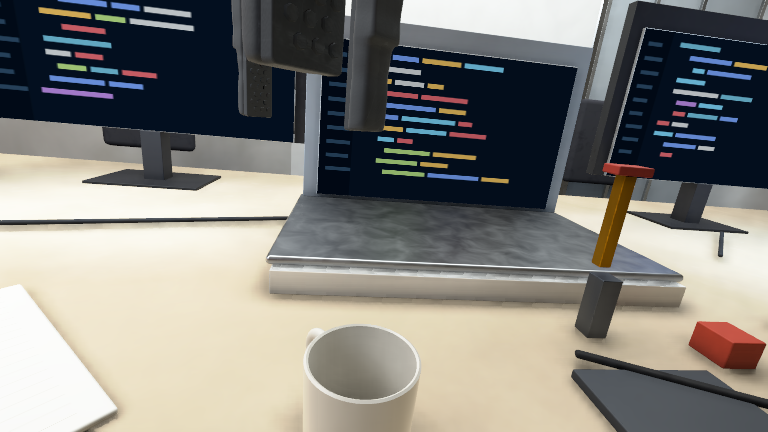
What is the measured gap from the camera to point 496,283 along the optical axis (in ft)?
1.847

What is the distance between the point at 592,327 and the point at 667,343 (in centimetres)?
11.9

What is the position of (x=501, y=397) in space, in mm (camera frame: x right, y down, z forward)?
(125, 193, 371)

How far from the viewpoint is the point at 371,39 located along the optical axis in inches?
5.59

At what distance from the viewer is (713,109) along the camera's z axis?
114.2cm

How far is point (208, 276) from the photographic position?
1.848 ft

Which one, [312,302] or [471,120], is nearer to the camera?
[312,302]

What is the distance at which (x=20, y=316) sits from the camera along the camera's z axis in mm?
410

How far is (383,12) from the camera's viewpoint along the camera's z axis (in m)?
0.141

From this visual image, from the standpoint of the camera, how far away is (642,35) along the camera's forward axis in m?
1.057

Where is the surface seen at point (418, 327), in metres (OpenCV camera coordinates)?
(0.047, 0.153, 0.481)

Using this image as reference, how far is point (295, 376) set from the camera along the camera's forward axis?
0.373m

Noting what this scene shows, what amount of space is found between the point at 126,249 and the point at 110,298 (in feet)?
0.603

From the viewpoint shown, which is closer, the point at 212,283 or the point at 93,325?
the point at 93,325

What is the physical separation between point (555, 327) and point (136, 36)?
1280 millimetres

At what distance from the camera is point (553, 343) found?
1.559ft

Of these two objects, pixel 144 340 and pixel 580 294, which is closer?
pixel 144 340

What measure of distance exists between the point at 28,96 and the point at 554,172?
1.525 m

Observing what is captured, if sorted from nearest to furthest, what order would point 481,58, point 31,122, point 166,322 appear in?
point 166,322, point 481,58, point 31,122

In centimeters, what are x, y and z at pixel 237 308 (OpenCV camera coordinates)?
(-20.3, 12.8, 48.4)

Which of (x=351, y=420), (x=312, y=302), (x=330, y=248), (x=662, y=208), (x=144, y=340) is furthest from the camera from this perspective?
(x=662, y=208)

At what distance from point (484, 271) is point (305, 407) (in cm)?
38.9

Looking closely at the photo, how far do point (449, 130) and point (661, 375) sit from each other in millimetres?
644
